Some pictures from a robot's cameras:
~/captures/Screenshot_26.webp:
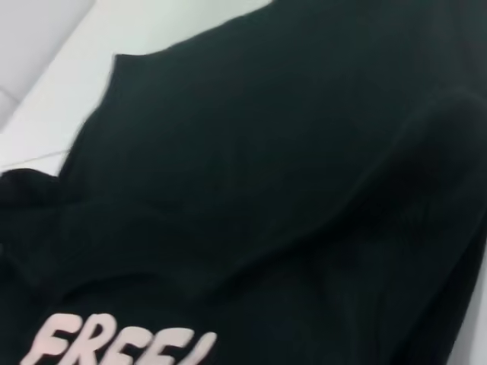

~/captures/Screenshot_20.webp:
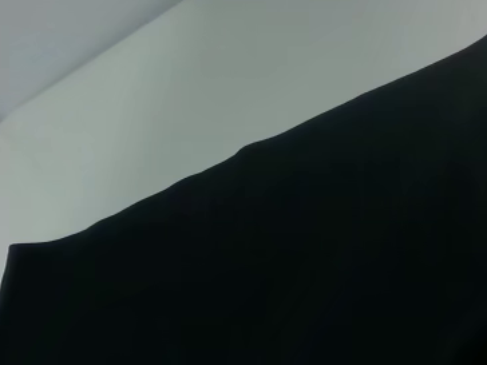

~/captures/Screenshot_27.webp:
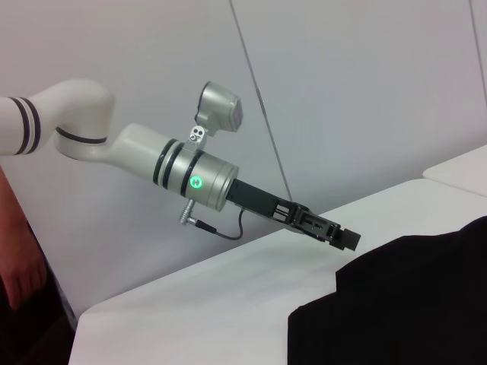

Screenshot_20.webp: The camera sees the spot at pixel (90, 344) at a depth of 0.556 meters.
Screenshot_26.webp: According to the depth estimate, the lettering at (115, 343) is 0.332 meters from the camera.
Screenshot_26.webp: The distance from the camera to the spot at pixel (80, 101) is 0.703 meters.
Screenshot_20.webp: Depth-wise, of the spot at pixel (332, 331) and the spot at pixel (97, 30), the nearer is the spot at pixel (332, 331).
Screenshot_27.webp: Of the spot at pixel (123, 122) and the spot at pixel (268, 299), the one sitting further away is the spot at pixel (123, 122).
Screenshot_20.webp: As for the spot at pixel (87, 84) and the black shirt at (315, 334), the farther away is the spot at pixel (87, 84).
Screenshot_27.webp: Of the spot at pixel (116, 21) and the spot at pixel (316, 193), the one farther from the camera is the spot at pixel (316, 193).
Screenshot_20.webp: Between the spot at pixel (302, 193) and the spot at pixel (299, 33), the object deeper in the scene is the spot at pixel (299, 33).
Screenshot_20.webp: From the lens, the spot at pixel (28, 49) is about 1.096 meters away.
